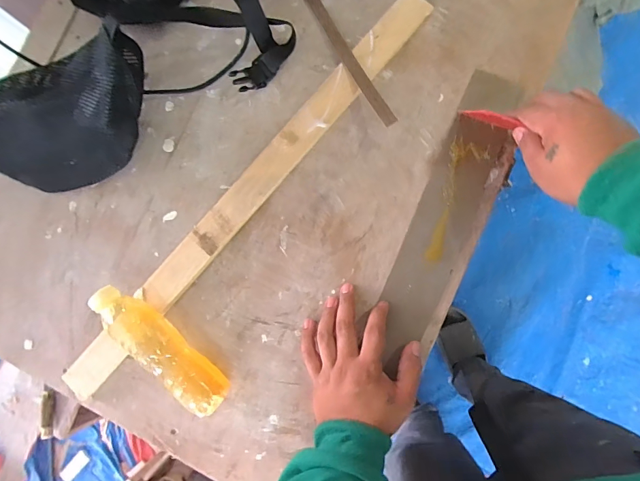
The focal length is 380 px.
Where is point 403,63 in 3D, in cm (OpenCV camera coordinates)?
(10.2, -21.7, 47.0)

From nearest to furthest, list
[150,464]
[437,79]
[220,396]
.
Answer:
[220,396]
[437,79]
[150,464]

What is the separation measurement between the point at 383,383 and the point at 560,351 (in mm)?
962

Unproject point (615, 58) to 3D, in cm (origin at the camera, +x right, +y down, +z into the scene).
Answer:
(90.7, -55.8, 117.7)

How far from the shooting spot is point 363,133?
18.24 inches

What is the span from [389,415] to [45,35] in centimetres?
64.8

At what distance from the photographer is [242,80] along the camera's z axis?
0.472 meters

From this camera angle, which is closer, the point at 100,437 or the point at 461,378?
the point at 461,378

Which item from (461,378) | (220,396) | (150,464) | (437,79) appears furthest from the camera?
(150,464)

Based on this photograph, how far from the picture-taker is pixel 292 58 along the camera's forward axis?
0.483 metres

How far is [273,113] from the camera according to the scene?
484 mm

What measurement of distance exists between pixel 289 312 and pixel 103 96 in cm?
31.2

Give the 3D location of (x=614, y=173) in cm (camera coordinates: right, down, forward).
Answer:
(22.5, -5.1, 29.4)

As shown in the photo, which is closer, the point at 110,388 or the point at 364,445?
the point at 364,445

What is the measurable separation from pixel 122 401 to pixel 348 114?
17.31 inches

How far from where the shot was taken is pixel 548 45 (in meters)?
0.449

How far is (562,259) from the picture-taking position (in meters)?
1.117

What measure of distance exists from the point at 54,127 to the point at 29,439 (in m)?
1.327

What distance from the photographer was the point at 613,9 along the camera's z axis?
2.872 feet

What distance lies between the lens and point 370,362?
390 millimetres

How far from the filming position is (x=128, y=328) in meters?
0.430

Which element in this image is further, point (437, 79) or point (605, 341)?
point (605, 341)

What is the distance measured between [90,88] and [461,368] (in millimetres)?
1024
